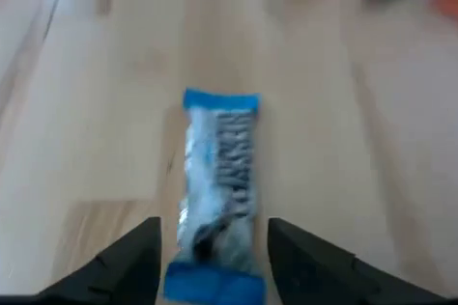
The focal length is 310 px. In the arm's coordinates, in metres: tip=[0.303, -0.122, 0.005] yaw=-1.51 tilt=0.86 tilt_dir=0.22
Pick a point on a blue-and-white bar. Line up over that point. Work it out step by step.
Blue-and-white bar: pixel (219, 188)
Spot straight below the gripper: (216, 230)
Error right in the image ≈ 0.002 m
Error up in the image ≈ 0.017 m
Image right, in the arm's axes = (cos(yaw), sin(yaw)) = (cos(-1.51), sin(-1.51)) = (0.061, -0.998)
Image up, in the arm's axes = (-sin(yaw), cos(yaw)) = (0.998, 0.061)
Move = error right × image right + error up × image up = 0.002 × (0.061, -0.998) + 0.017 × (0.998, 0.061) = (0.017, -0.001) m
Goal = tip + move = (0.303, -0.122) + (0.017, -0.001) = (0.320, -0.123) m
Distance to move = √(0.017² + (-0.001)²) = 0.017 m
Lined up before the move (within 0.02 m)? 0.017 < 0.02, so yes
